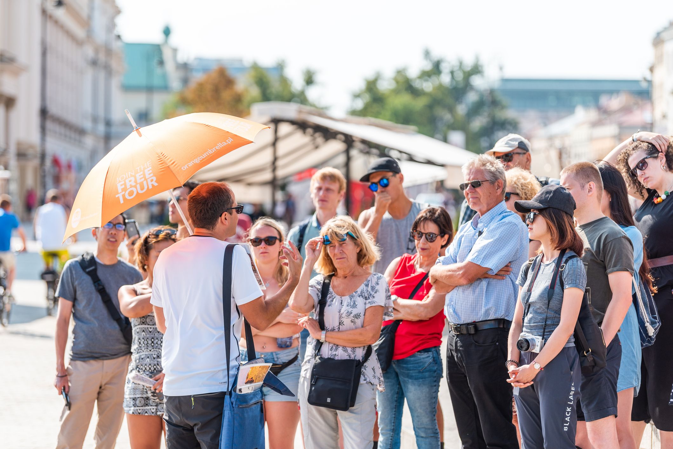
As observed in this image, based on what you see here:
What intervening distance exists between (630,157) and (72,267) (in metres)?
4.08

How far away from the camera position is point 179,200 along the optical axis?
40.9 ft

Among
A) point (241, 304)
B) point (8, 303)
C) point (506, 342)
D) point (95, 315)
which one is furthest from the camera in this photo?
point (8, 303)

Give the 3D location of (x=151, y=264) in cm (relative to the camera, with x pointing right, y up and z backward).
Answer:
(-129, -28, -1063)

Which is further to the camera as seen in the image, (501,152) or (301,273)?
(501,152)

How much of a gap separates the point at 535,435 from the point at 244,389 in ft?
5.10

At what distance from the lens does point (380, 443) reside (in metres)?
10.6

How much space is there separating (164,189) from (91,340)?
3.55 metres

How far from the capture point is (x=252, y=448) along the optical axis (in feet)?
25.5

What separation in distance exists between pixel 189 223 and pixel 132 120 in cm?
282

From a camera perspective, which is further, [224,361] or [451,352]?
[451,352]

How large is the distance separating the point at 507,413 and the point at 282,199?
6496 cm

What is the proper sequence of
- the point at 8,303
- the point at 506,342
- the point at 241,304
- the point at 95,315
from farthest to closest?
the point at 8,303
the point at 95,315
the point at 506,342
the point at 241,304

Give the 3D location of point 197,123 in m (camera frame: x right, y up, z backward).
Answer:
(-0.79, 0.57, -8.68)

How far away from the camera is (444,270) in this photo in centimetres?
952

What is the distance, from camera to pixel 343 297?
9711mm

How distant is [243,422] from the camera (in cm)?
771

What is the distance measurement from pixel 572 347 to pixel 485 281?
64.3 inches

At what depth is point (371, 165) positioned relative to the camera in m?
12.8

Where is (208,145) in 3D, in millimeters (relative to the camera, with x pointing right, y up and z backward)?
(-695, 430, -8281)

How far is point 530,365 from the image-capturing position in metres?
7.76

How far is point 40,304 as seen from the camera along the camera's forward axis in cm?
3203

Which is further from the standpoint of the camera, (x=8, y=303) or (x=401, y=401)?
(x=8, y=303)
